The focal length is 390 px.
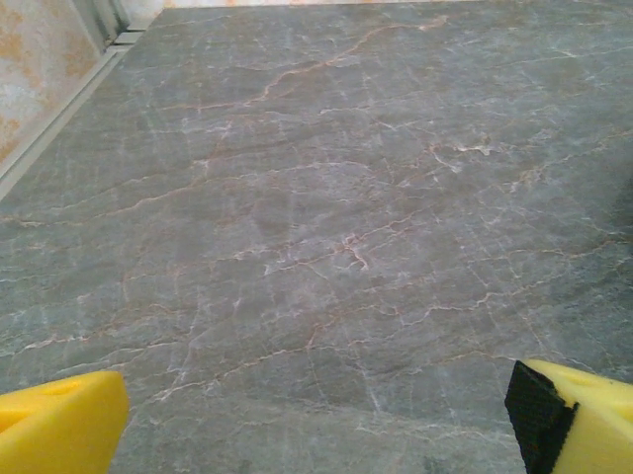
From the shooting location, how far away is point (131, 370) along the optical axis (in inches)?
6.65

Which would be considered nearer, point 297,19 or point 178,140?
point 178,140

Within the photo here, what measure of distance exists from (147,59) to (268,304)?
0.28 meters

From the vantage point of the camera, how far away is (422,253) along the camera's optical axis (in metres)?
0.19

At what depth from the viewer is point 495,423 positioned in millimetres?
144

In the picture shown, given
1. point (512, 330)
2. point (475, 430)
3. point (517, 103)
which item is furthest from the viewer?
point (517, 103)

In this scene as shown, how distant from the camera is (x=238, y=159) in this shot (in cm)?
24.8

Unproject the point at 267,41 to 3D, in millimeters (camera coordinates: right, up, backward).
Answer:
(-39, 175, -344)

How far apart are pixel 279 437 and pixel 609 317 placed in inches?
5.80

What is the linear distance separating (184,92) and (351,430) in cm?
27.1

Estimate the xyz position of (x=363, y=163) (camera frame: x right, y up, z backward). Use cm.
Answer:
(3.1, 4.5, -23.7)

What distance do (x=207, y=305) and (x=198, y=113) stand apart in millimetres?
163

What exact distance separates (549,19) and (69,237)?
0.40m

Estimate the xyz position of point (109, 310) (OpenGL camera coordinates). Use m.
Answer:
(-0.099, -0.035, -0.188)

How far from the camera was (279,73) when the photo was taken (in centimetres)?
30.9

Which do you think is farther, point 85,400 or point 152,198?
point 152,198

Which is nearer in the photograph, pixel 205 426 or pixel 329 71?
pixel 205 426

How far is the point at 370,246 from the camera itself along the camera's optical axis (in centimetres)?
19.8

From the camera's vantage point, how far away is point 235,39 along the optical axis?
13.92 inches

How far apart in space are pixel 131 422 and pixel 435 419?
120mm

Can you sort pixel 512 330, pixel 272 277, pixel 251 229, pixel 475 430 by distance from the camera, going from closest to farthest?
pixel 475 430 < pixel 512 330 < pixel 272 277 < pixel 251 229

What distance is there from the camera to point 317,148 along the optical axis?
249 millimetres

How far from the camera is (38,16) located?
0.36 m
